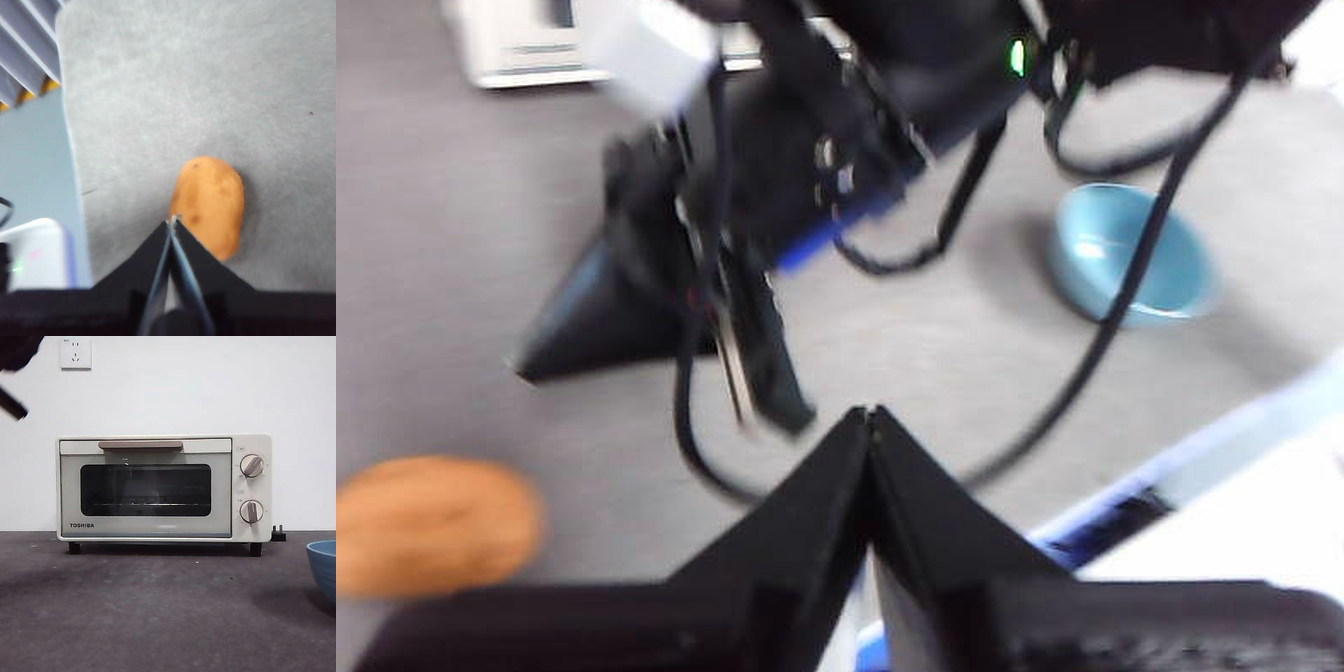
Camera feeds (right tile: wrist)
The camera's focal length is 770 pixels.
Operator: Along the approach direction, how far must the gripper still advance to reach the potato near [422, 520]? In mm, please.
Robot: Around 185 millimetres forward.
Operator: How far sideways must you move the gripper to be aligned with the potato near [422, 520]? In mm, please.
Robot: Around 202 millimetres left.
